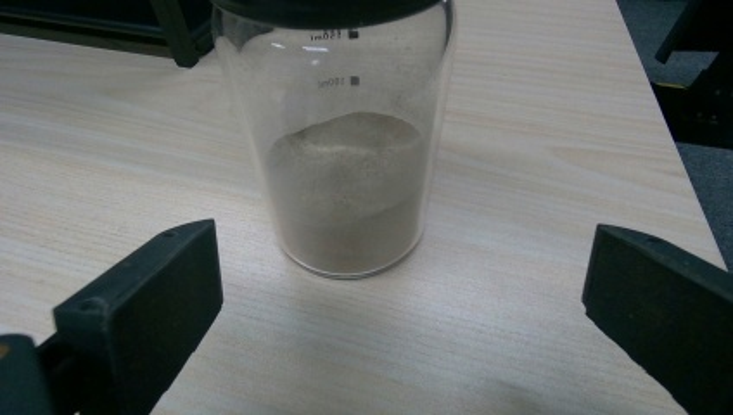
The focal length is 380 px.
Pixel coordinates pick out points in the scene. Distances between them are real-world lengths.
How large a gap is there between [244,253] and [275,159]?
0.06 metres

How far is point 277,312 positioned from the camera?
13.3 cm

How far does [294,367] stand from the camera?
120 mm

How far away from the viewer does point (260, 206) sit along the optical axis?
0.538 feet

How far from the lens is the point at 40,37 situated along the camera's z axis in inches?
10.45

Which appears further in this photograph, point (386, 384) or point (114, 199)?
point (114, 199)

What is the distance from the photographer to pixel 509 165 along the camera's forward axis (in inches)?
7.07

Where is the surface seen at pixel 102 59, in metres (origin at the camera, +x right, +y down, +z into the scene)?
(-0.172, -0.098, 0.245)

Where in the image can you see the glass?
[346,163]

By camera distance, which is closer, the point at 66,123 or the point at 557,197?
the point at 557,197

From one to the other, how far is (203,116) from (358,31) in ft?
0.51

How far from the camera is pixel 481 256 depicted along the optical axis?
0.15m

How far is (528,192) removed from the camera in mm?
168

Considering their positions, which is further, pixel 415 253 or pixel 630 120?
pixel 630 120

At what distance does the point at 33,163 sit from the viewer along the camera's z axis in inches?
7.14

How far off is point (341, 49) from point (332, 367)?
0.310ft

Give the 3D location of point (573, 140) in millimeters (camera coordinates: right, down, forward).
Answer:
(106, -35, 191)

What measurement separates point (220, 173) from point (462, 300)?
4.80 inches
